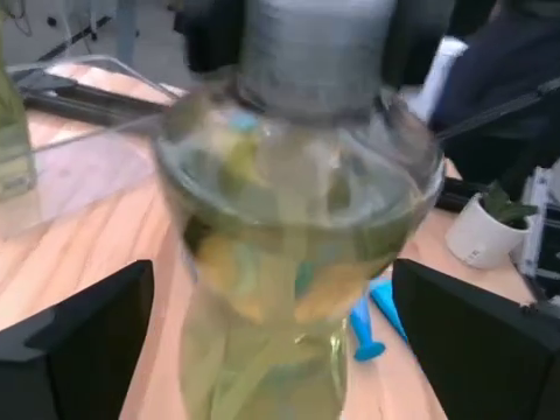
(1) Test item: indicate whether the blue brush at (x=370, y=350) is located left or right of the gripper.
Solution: right
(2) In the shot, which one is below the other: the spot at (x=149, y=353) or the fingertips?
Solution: the spot at (x=149, y=353)
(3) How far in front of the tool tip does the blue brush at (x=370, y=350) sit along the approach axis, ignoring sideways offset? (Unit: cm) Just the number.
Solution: 18.6
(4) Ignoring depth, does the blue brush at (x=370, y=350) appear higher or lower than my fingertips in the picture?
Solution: lower
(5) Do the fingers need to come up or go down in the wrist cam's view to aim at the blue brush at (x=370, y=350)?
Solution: down
